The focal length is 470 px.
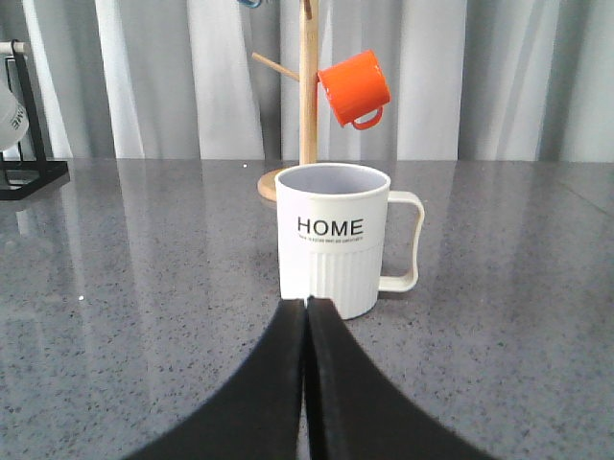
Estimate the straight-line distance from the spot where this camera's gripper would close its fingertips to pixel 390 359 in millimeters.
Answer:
199

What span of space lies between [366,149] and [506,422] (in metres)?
0.55

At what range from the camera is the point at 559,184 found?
63.6cm

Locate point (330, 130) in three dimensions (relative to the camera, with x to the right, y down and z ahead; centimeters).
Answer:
(4.2, -13.8, 73.6)

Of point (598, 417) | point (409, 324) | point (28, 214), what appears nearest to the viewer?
point (598, 417)

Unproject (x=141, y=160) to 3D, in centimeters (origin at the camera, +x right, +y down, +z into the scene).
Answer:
(-25.5, -9.2, 74.7)

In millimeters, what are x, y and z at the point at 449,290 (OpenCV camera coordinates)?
(116, 57, 379)

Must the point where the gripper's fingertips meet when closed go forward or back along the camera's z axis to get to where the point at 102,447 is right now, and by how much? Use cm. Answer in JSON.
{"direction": "forward", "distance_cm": 12.4}

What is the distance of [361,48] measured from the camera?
0.69 meters

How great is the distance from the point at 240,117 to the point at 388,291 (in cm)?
44.7

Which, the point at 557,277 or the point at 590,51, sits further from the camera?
the point at 590,51

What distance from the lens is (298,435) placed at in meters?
0.08

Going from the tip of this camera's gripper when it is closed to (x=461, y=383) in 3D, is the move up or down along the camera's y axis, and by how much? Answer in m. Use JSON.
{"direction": "down", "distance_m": 0.066}

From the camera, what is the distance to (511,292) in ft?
1.24

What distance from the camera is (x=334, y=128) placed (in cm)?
73.5

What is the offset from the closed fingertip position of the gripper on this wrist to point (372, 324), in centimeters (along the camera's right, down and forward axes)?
(4.6, 4.3, 21.9)

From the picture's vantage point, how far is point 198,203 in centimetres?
56.9

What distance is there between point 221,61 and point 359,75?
259 millimetres

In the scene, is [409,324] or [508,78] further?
[508,78]

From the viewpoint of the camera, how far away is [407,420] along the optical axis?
63 mm

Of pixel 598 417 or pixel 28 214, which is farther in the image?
pixel 28 214

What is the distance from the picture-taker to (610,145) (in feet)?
2.40

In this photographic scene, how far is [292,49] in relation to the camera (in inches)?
27.39

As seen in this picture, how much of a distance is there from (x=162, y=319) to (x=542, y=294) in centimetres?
29.2

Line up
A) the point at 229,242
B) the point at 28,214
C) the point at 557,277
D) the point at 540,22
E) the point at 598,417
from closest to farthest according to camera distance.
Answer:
1. the point at 598,417
2. the point at 557,277
3. the point at 229,242
4. the point at 28,214
5. the point at 540,22

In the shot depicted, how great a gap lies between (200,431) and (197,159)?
717mm

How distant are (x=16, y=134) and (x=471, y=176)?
59.1 centimetres
